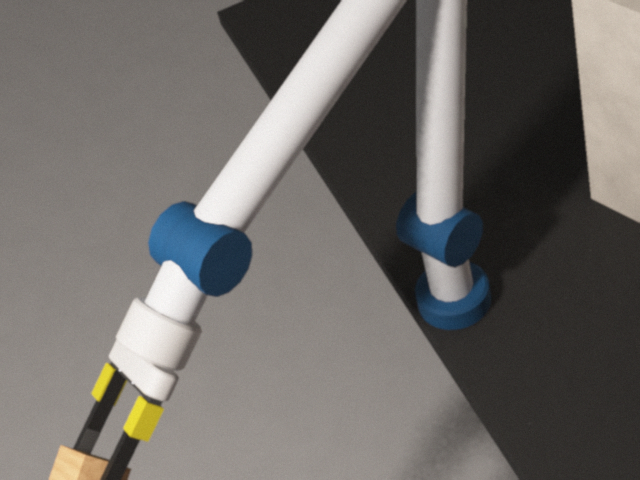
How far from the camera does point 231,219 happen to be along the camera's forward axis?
1364 mm

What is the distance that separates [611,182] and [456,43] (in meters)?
0.389

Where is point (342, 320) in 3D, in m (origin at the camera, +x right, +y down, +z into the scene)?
(0.041, 0.148, 2.610)

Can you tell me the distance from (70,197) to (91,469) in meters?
1.686

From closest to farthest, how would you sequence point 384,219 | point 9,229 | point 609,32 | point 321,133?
point 609,32 < point 384,219 < point 321,133 < point 9,229

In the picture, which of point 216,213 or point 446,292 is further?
point 446,292

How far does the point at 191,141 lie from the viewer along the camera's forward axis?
9.983 ft

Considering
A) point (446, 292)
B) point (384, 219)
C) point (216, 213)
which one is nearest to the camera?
point (216, 213)

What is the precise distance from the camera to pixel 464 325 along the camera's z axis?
68.30 inches

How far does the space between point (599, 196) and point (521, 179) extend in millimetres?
115

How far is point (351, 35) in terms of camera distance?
138.6 cm

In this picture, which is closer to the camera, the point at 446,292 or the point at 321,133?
the point at 446,292

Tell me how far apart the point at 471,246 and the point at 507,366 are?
151 millimetres

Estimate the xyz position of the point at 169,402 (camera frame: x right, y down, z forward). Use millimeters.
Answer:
(-272, 293, 2561)

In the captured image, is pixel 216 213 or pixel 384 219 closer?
pixel 216 213

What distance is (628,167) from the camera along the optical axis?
174.3cm

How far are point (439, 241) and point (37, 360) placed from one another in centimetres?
128.1

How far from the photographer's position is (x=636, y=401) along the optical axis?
161.8cm

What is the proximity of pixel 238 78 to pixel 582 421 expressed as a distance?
5.616ft

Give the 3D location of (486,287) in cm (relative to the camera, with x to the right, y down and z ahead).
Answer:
(20.4, 5.8, 173.6)

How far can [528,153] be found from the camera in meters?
1.927

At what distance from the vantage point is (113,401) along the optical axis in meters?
1.426

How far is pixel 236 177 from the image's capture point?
4.487 ft
